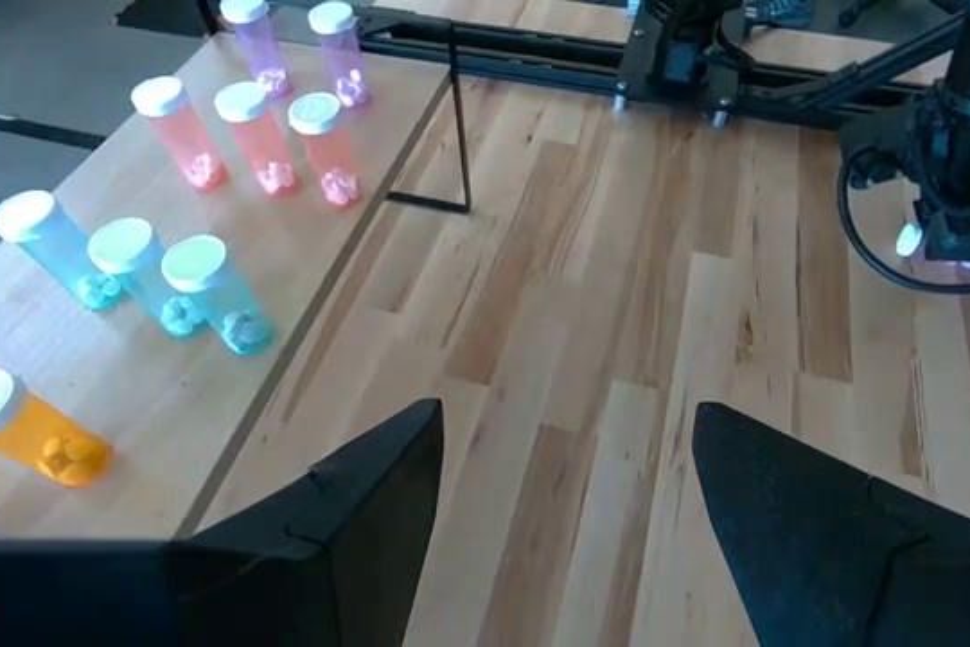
how much left or right till im lined up with the orange pill bottle at pixel x=2, y=419
In millimetres, please.
Answer: Left: 199 mm.
After going 210 mm forward, am I still short of the orange pill bottle at pixel x=2, y=419?
Answer: No.
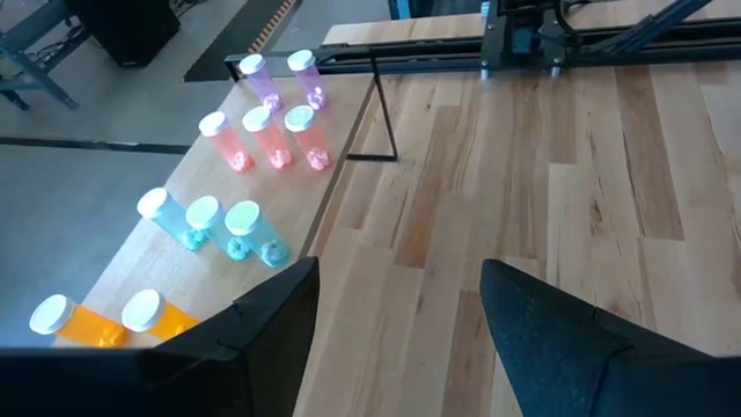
how much left or right till im lined up with the orange bottle at pixel x=63, y=319
In millimetres, please.
Answer: Left: 225 mm.
After going 200 mm forward, am I still short of the orange bottle at pixel x=63, y=319?
Answer: No.
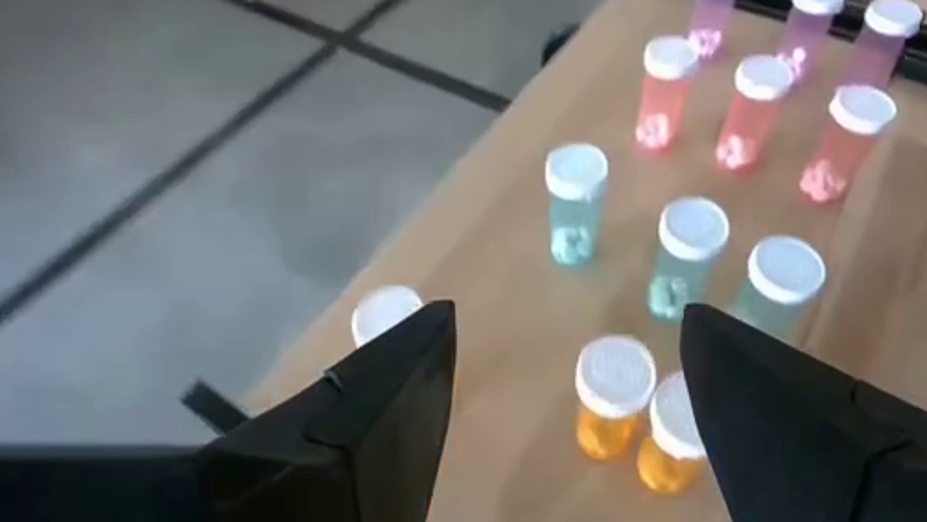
how much left or right till im lined up with the orange bottle at pixel x=614, y=369
In millimetres, please.
Answer: Right: 19 mm.
After going 30 mm forward, am I still short of the orange bottle at pixel x=614, y=369?
Answer: Yes.
